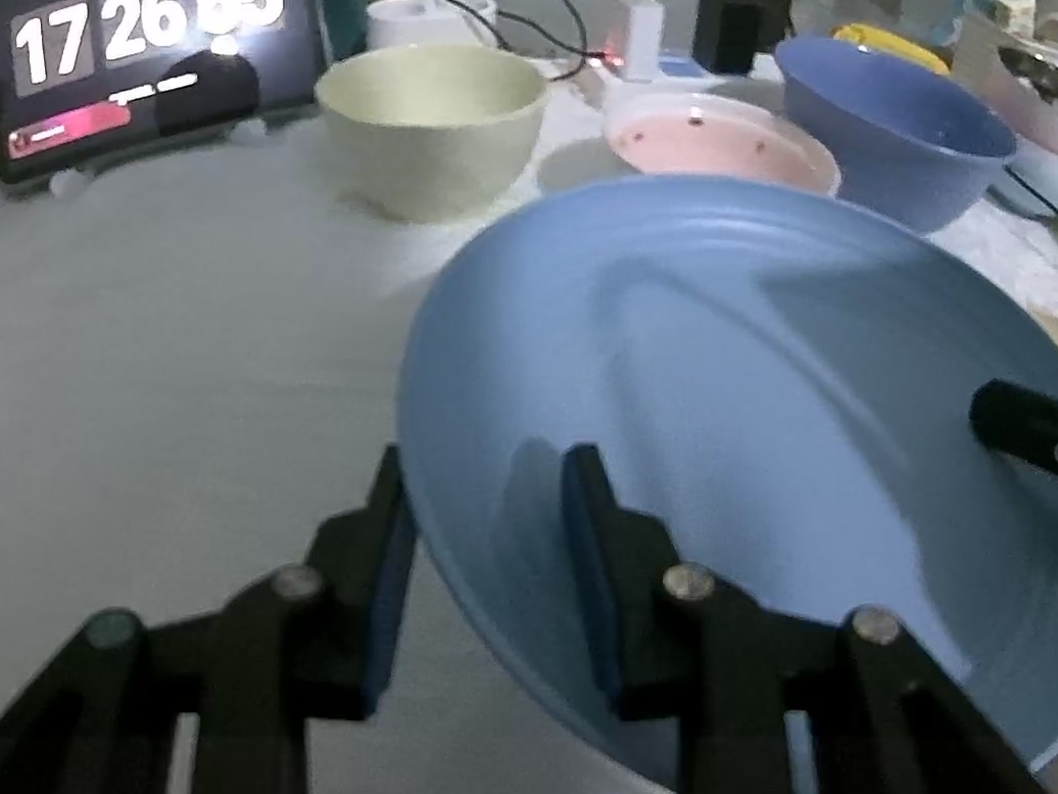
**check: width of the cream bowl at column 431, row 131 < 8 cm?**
nope

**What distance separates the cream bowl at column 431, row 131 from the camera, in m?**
It's 0.263 m away.

